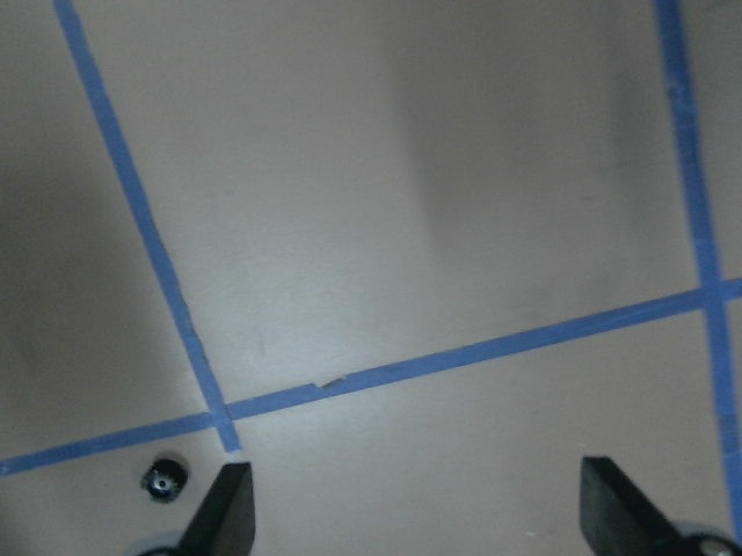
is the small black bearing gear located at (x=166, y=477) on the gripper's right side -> No
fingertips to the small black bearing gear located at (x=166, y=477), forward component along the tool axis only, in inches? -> 5.1in
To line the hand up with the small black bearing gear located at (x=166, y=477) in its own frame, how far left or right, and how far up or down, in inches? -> 5.0in left, 2.6in down
